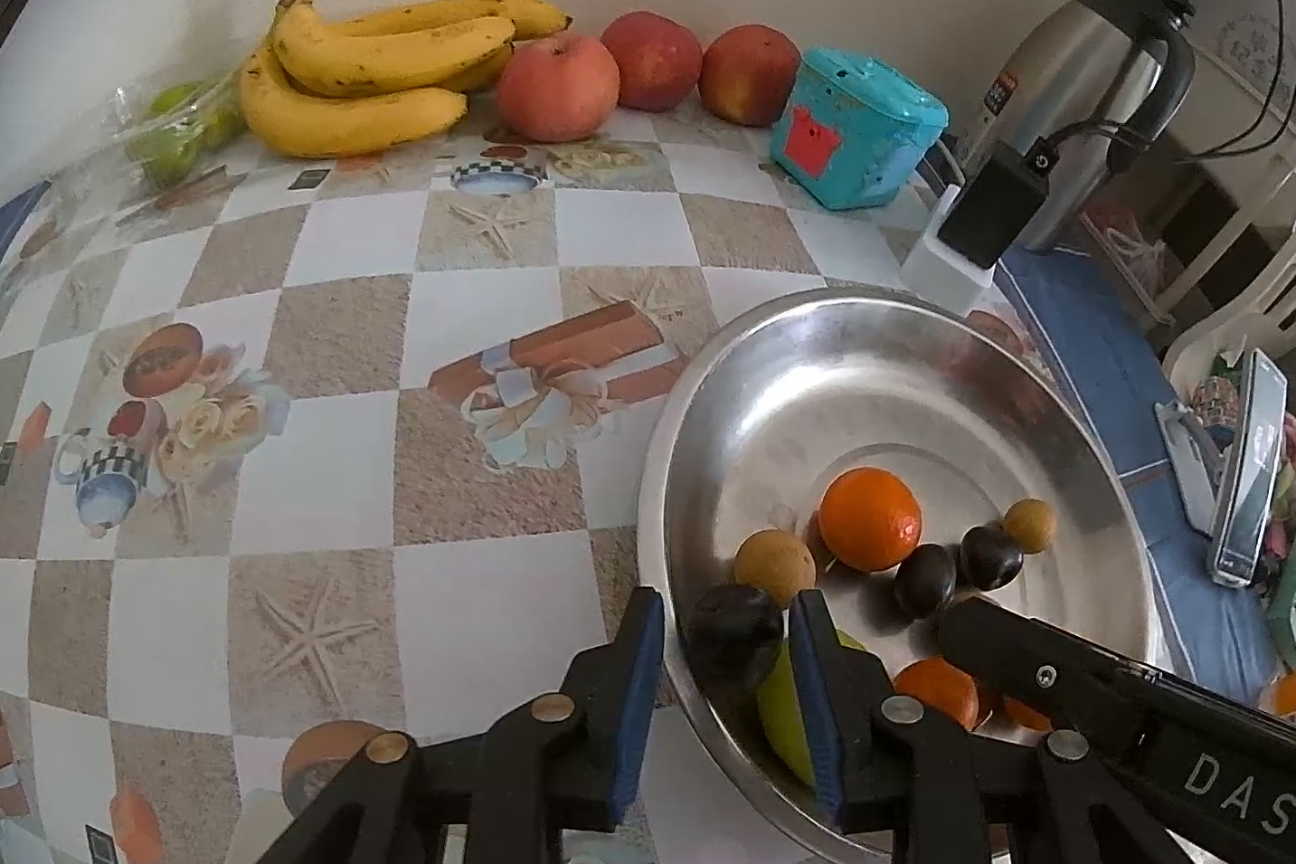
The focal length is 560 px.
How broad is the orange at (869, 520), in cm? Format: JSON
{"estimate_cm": 3.6}
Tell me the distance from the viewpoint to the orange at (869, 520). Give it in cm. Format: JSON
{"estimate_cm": 17.7}
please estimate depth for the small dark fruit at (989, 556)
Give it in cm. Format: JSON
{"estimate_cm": 19.5}
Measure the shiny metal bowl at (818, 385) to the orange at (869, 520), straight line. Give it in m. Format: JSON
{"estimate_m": 0.073}
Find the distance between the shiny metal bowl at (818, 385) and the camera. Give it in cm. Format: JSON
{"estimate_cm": 23.0}
